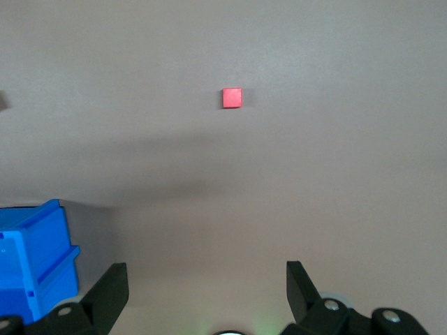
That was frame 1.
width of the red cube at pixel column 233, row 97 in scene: 38 millimetres
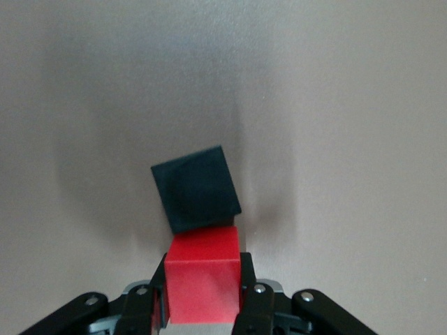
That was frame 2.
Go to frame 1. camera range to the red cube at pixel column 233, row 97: 508 millimetres
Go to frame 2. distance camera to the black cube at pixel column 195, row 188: 125 millimetres
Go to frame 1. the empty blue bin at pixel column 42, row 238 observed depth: 520 millimetres
